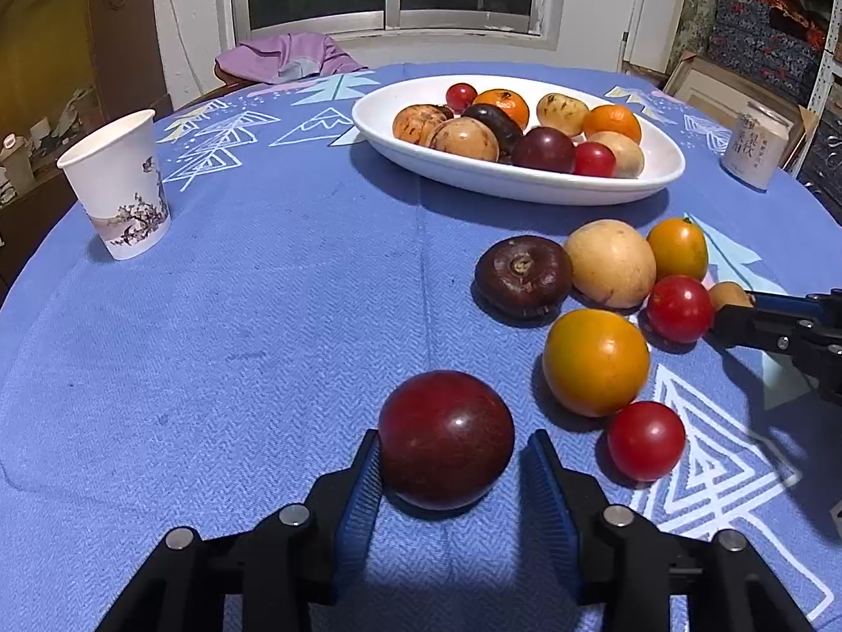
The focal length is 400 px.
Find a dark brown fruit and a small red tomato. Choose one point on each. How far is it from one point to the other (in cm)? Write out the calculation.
Dark brown fruit: at (523, 275), depth ≈ 15.9 cm
Small red tomato: at (647, 431), depth ≈ 11.2 cm
Difference across the image ≈ 6.5 cm
Depth difference = 15.9 − 11.2 = 4.7 cm
Distance = √(difference across the image² + depth difference²) = √(6.5² + 4.7²) = 8.0 cm
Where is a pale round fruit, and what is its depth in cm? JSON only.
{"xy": [612, 257], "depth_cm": 15.9}
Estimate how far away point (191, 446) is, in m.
0.119
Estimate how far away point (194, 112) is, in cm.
38.5
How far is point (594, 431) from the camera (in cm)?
13.6
